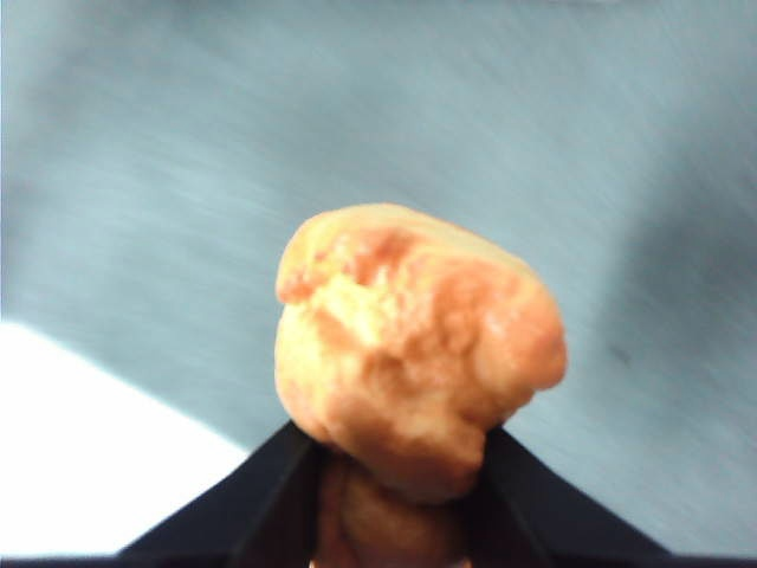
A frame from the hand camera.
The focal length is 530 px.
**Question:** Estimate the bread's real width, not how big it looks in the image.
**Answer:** Approximately 46 mm.

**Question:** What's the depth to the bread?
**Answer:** Approximately 80 mm.

